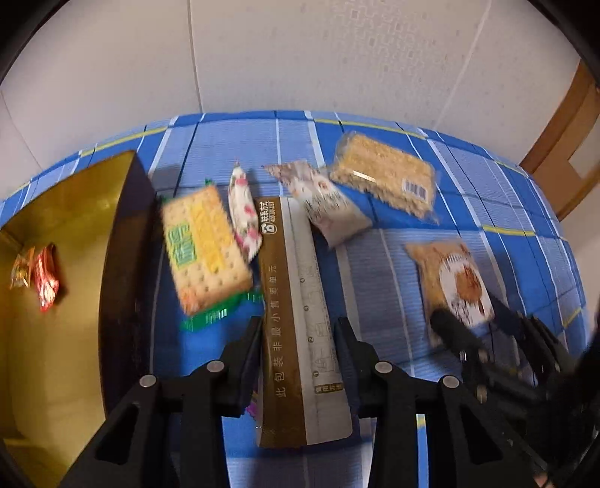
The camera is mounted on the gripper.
### Give me the width of the floral candy packet at <244, 214>, please.
1.8 centimeters

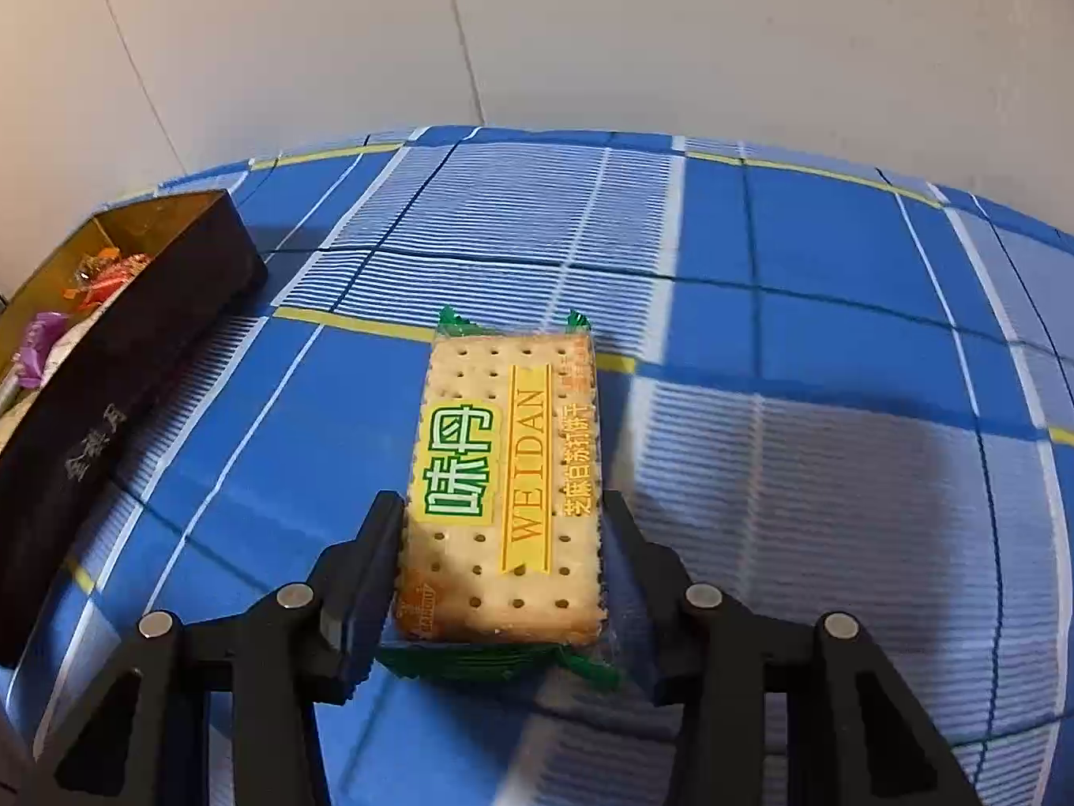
### Give me the width of the cracker pack, please.
A) 4.6 centimeters
B) 12.3 centimeters
C) 7.5 centimeters
A

